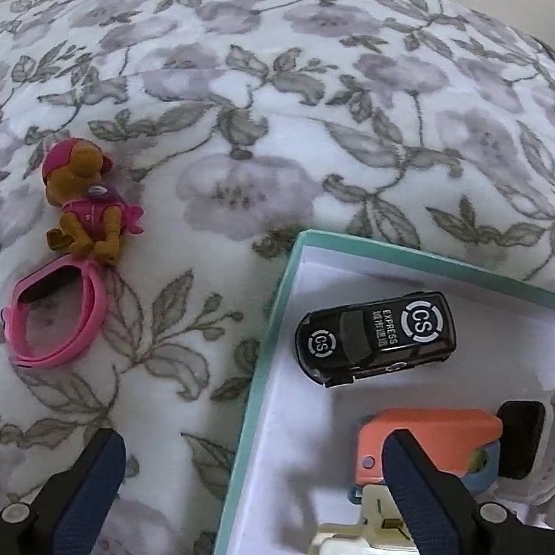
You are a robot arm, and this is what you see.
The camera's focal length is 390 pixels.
**Question:** To centre the black toy car in the frame, would a left or right pan of the camera help? Return JSON.
**Answer:** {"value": "right"}

**Question:** If the black toy car is dragged toward the pink wristband, which side of the black toy car trails, right or left? Return JSON.
**Answer:** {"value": "right"}

**Question:** To hold on to the pup figurine for as long as possible while panning, which way should the camera go, left or right? Return JSON.
**Answer:** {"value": "left"}

**Question:** If a scanner read this picture from top to bottom, which of the pup figurine or the black toy car would get scanned last? Return JSON.
**Answer:** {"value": "the black toy car"}

